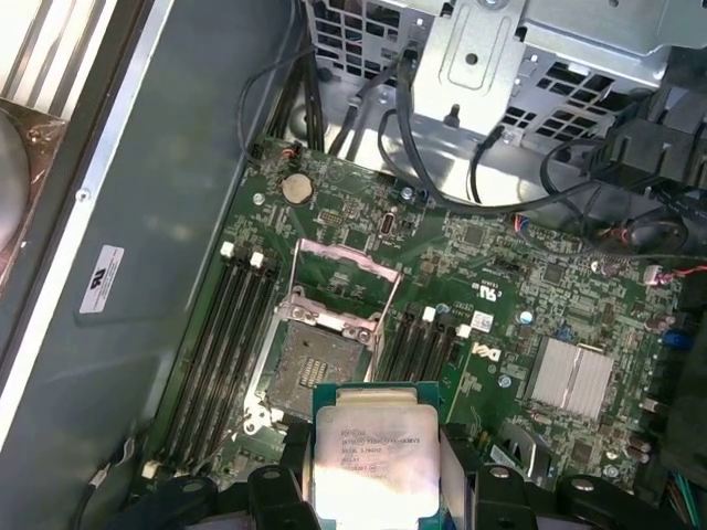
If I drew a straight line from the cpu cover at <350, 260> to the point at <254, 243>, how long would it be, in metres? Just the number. 0.066
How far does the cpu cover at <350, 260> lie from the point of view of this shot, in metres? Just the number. 0.295
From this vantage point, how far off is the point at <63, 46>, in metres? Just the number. 0.337
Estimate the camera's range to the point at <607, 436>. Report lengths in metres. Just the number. 0.282
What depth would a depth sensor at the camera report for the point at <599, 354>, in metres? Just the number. 0.281
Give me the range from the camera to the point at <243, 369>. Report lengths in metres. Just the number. 0.289
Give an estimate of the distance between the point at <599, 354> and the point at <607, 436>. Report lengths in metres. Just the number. 0.054
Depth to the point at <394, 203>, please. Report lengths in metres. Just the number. 0.298
